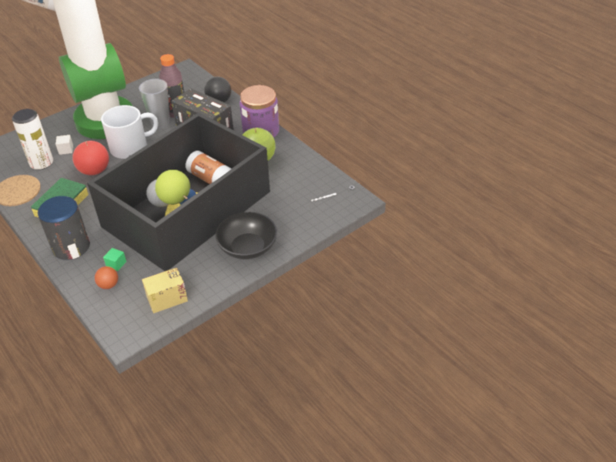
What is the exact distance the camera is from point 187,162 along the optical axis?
153.8 cm

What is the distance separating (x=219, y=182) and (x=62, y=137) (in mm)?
489

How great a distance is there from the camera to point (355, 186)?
153.3 cm

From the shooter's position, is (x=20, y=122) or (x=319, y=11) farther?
(x=319, y=11)

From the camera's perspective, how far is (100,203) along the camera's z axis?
4.558 feet

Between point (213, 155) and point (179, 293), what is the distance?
0.405 m

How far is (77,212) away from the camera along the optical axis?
1347mm

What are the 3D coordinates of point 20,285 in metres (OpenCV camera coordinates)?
(-1.013, 0.191, 2.492)

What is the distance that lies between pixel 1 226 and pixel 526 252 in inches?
77.46

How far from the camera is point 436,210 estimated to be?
272.2cm

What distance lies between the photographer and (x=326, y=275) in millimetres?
2496

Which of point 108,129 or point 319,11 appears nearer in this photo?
point 108,129

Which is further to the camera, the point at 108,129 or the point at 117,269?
the point at 108,129

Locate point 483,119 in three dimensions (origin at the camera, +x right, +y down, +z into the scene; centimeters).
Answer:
(77.6, -49.3, 313.5)

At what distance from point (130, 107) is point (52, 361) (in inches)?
40.64

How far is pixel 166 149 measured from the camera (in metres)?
1.497

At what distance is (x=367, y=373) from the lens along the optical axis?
7.215 feet
